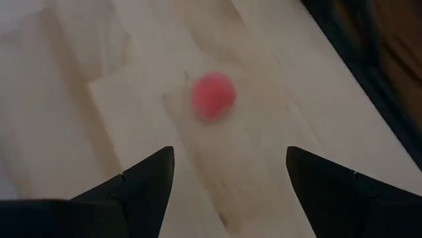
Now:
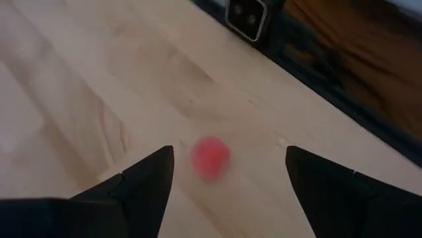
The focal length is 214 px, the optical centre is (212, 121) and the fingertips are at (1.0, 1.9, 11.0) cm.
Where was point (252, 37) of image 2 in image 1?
out of view
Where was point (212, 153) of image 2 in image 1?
[216, 93]
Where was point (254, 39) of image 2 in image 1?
out of view
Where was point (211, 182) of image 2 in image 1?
[206, 123]
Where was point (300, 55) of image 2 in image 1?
[346, 22]
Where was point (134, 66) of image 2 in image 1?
out of view
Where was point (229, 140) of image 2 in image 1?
[238, 85]
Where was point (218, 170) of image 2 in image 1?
[217, 113]
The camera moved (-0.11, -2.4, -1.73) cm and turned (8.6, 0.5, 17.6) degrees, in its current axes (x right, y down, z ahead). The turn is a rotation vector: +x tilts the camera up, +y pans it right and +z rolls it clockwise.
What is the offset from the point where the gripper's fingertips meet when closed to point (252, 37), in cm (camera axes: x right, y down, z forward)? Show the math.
In image 1: out of view, so can't triangulate
Depth ≈ 20.4 cm
Right of the camera = (x − centre x) × depth / focal length = (252 − 212) × 20.4 / 214 = 3.8 cm
Down from the camera = (y − centre y) × depth / focal length = (37 − 121) × 20.4 / 214 = -8.0 cm
Offset = (right, down, depth) − fingertips = (3.8, -8.0, 20.4) − (1.0, 1.9, 11.0) = (2.8, -9.9, 9.4) cm
Would the fingertips close on that exact spot? no
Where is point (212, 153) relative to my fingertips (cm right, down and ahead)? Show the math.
In image 1: (216, 93)
Lens distortion: small
With the camera's turn undone = (216, 93) rotated by (-8.6, -0.5, -17.6) degrees = (210, 125)
Parallax in y = 125 − 153 = -28 px
Pixels from centre = 125 − 121 = 4 px
Depth = (focal length × move down − pixels from centre × move ahead) / parallax = (214 × (-2.4) − 4 × (-1.73)) / (-28) = (-513.6 − (-6.92)) / (-28) = -506.68 / (-28) = 18.1 cm
Right of the camera = (x − centre x) × depth / focal length = (212 − 212) × 18.1 / 214 = 0.0 cm
Down from the camera = (y − centre y) × depth / focal length = (153 − 121) × 18.1 / 214 = 2.7 cm
Offset = (right, down, depth) − fingertips = (0.0, 2.7, 18.1) − (1.0, 1.9, 11.0) = (-1.0, 0.8, 7.1) cm
Would the fingertips close on that exact spot? no
